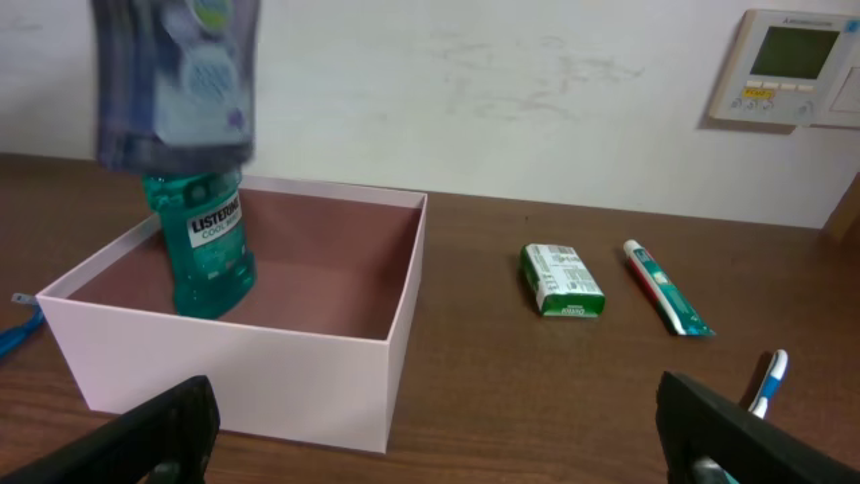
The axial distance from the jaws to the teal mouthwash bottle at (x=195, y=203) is 210 mm.
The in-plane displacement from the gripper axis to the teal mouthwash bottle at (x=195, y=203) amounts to 160 mm to the left and 30 mm down.
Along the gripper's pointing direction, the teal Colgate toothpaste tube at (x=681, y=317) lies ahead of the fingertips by 259 mm.
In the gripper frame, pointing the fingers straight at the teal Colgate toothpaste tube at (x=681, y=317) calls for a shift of 231 mm to the right and 156 mm down.
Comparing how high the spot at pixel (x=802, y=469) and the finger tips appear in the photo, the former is lower.
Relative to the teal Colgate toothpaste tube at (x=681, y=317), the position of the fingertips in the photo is lower.
